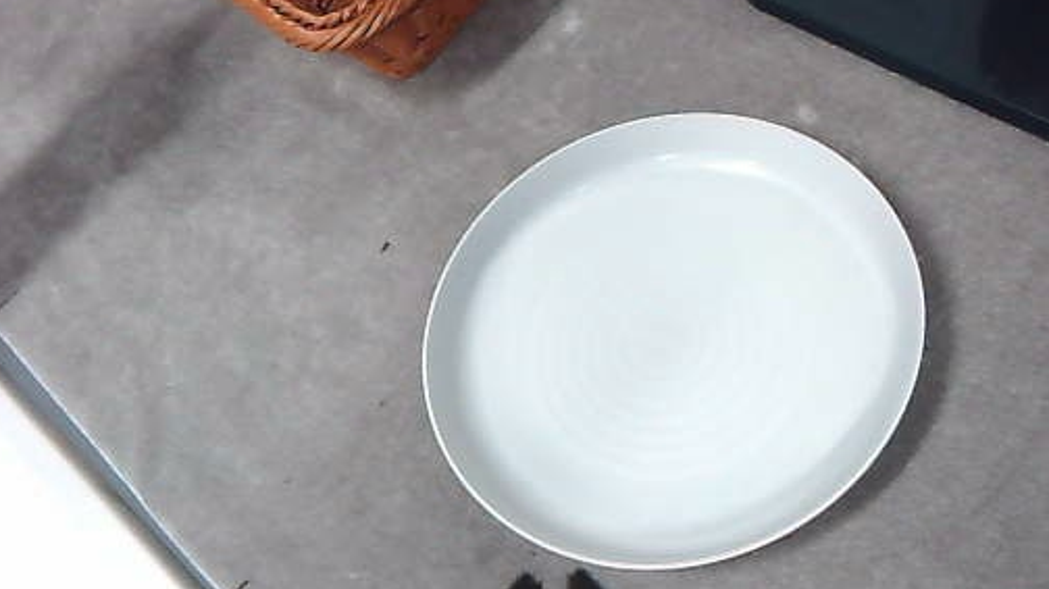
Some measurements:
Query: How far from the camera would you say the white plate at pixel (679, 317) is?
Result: 36.0 cm
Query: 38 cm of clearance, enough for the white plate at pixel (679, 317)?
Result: yes
